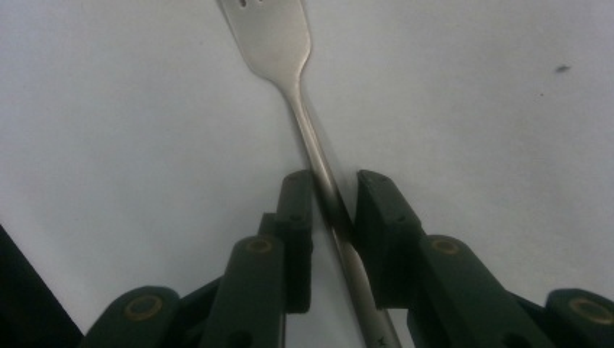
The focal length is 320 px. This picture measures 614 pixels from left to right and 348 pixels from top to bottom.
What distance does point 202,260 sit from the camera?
113 millimetres

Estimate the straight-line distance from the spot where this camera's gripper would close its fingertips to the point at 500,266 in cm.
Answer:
6.8

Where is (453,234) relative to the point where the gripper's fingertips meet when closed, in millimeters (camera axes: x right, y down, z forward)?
(44, 15, 1)

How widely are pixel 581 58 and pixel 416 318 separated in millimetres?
105

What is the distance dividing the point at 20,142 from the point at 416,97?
13.6 centimetres

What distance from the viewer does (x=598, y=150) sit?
109mm

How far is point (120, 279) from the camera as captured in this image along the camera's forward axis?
0.374 ft

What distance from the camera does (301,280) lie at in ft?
0.238

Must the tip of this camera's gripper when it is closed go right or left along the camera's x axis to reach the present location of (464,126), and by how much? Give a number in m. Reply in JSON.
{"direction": "right", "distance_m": 0.045}

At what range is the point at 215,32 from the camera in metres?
0.103

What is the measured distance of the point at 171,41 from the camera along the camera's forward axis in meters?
0.103

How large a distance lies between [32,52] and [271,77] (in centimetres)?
7.9

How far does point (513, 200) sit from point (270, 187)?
8.7 cm

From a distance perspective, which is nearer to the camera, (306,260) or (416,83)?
(306,260)

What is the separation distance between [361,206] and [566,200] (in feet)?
0.268

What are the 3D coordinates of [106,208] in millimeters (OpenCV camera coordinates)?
(-71, 12, 110)

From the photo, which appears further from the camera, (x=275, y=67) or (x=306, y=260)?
(x=275, y=67)

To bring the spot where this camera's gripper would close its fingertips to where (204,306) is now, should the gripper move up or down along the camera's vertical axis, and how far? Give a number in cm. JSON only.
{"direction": "down", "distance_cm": 2.0}

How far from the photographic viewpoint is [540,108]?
107mm

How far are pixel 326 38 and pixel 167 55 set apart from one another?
53mm

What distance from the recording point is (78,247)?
4.42 inches

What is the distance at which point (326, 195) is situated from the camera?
10.0 centimetres

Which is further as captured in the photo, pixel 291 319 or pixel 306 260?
pixel 291 319

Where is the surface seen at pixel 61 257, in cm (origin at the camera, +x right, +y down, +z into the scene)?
(-8.8, 3.0, 11.3)

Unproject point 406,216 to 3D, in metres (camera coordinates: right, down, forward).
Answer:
(0.023, 0.010, 0.071)
